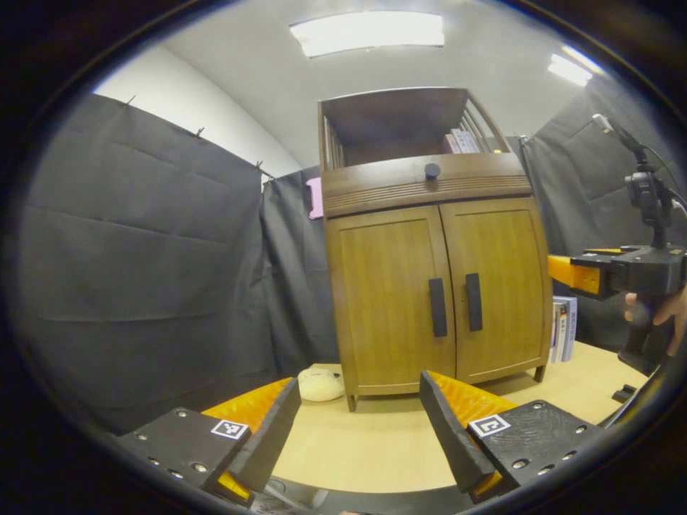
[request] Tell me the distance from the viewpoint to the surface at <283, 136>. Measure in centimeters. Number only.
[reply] 295.2
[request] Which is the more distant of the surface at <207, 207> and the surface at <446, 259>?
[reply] surface at <207, 207>
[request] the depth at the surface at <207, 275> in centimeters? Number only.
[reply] 106.8
